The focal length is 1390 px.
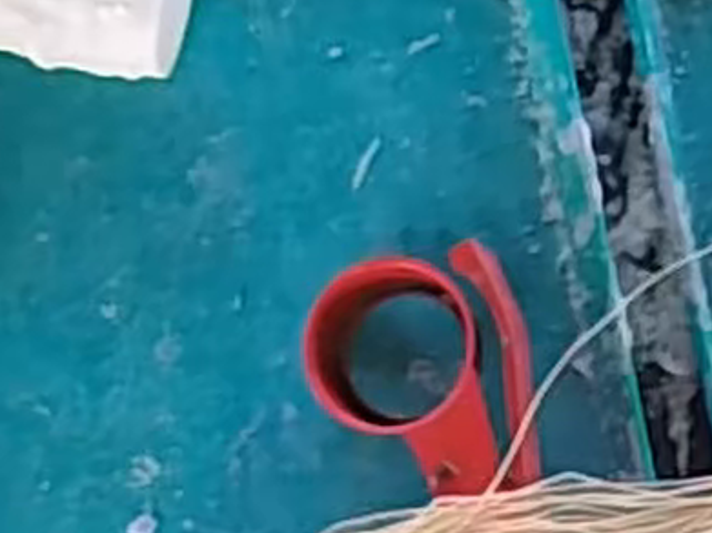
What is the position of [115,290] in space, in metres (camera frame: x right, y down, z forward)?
(-0.112, 0.011, 0.658)

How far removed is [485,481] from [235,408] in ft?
0.44

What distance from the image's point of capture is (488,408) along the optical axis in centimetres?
58.9

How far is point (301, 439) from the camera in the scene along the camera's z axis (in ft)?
2.11

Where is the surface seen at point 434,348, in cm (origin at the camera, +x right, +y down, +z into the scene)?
(3.7, 3.8, 65.0)

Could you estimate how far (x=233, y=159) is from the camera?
0.66 metres

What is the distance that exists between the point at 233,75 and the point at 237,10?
0.03 metres

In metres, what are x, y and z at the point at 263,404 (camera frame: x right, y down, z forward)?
(-0.043, 0.064, 0.648)

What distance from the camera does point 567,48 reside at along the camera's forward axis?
2.133ft

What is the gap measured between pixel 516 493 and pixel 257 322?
0.15 m

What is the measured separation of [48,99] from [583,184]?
25.3 cm

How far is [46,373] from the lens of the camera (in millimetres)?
656

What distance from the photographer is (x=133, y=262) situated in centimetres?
65.9

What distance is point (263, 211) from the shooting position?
660 mm

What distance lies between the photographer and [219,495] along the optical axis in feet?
2.12

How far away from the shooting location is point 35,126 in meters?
0.67

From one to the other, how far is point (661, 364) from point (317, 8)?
0.23 m

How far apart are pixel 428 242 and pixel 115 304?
0.15 metres
